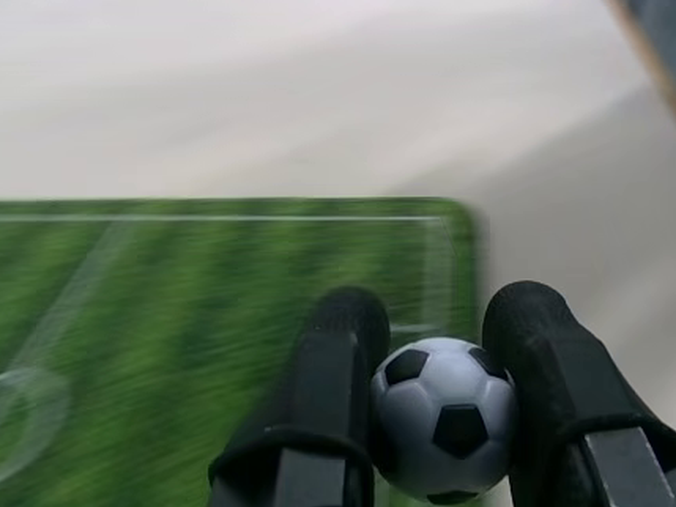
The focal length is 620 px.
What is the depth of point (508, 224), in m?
0.211
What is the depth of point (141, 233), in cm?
22.8
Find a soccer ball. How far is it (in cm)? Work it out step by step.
Position in the image: (443, 397)
Edge pixels: (443, 339), (443, 503)
Span in pixels = 503 − 339 = 164 px
True span ≈ 2.2 cm
Depth = focal length × true span ÷ span in pixels = 620 × 2.2 ÷ 164 = 8.3 cm
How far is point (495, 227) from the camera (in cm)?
21.0
